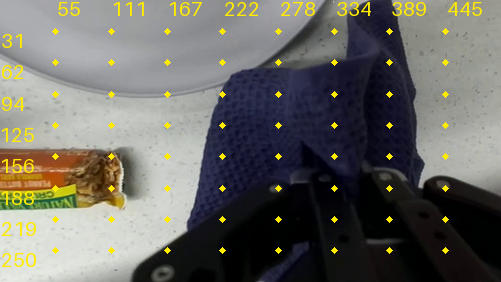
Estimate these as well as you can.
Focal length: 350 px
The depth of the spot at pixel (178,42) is 23.7 cm.
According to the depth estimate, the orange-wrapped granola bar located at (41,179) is 24.8 cm from the camera.
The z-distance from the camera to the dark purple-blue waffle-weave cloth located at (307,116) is 12.8 cm.
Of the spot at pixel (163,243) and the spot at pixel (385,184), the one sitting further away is the spot at pixel (163,243).
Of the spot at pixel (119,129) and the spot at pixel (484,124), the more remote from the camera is the spot at pixel (484,124).
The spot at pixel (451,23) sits 25.8 cm from the camera.
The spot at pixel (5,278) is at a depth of 34.0 cm.
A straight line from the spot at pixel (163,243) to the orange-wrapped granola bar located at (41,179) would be 13.1 cm long.
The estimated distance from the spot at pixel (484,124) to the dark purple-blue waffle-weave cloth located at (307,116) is 27.8 cm.
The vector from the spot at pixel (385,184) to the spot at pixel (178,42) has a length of 17.1 cm.
